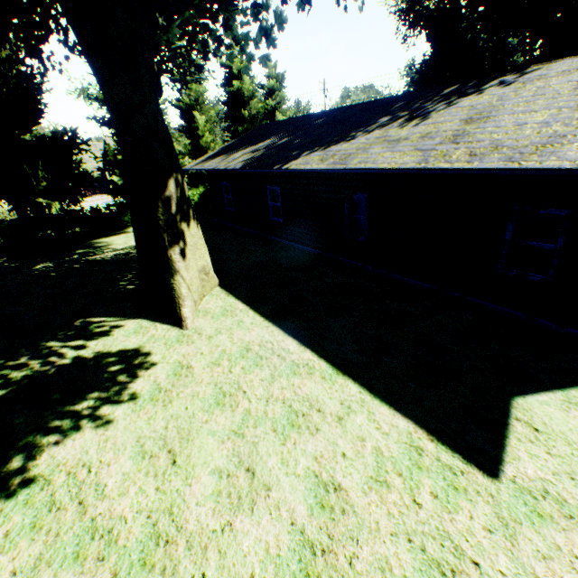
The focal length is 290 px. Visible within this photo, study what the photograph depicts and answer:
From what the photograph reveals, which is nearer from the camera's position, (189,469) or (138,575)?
(138,575)

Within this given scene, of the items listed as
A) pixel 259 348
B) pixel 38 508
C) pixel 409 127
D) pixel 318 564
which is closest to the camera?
pixel 318 564

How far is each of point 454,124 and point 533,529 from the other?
8549 mm

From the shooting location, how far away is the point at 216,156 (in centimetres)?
1722

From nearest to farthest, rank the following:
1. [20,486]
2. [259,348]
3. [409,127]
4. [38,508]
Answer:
1. [38,508]
2. [20,486]
3. [259,348]
4. [409,127]

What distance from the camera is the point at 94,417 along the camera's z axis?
17.9 ft

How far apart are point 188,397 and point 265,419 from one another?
171 cm

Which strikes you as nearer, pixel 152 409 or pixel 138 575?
pixel 138 575

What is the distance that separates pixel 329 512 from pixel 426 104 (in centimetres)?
1198

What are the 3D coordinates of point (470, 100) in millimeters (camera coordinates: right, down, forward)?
(5443, -5660, 8688)

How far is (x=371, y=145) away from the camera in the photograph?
28.7 ft

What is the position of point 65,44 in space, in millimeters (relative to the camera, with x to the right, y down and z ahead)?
(-7855, -8585, 10156)

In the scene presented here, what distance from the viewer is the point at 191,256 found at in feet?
29.0

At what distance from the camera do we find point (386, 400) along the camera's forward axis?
525 cm

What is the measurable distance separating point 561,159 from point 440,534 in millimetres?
5942

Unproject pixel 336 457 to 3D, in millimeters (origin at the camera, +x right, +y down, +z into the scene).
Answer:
(718, 2550, 4375)

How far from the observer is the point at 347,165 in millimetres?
8203

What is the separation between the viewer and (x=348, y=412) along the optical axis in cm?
509

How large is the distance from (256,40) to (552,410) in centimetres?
1622

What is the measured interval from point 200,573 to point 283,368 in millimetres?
3413

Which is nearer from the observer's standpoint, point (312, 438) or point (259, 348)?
point (312, 438)

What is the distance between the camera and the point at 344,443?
4562 mm

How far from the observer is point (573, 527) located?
11.1 ft
